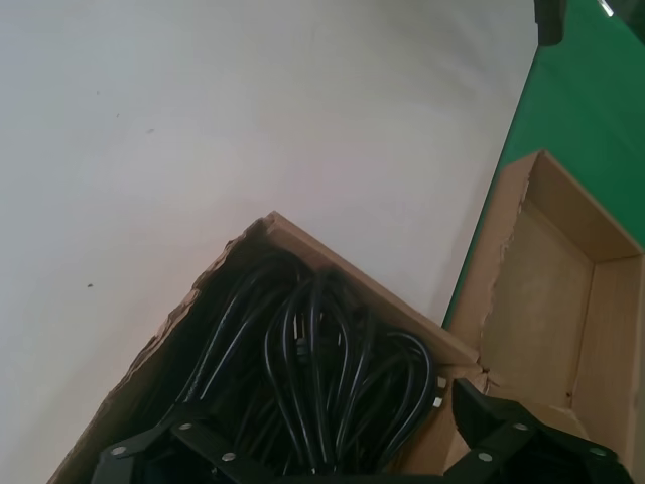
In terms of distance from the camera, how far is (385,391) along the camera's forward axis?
253 millimetres

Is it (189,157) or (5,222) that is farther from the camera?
(189,157)

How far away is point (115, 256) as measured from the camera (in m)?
0.235

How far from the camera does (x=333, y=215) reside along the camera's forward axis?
31.5cm

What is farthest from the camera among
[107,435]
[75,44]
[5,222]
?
[75,44]

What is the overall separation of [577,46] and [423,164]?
0.424 m

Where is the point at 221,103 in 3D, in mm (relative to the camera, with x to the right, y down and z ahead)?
(-77, -105, 294)

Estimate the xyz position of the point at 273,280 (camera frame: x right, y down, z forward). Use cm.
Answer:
(-3.1, 2.3, 24.4)

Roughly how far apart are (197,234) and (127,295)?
0.057 metres

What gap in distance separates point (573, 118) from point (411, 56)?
278 millimetres

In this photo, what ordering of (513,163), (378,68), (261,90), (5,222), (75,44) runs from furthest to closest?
(513,163)
(378,68)
(261,90)
(75,44)
(5,222)

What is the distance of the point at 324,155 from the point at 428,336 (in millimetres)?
163

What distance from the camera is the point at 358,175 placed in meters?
0.337

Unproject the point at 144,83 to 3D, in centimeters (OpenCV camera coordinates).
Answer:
(-12.4, -11.1, 27.1)

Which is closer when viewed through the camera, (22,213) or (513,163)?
(22,213)

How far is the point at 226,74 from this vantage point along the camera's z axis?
11.90 inches

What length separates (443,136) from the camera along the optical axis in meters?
0.404

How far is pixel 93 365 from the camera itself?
0.707 feet

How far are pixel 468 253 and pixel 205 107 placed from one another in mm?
264

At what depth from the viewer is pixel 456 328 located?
12.47 inches

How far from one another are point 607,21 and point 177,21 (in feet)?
2.368

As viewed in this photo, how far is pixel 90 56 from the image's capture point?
258 millimetres

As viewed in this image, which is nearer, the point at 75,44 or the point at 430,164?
the point at 75,44
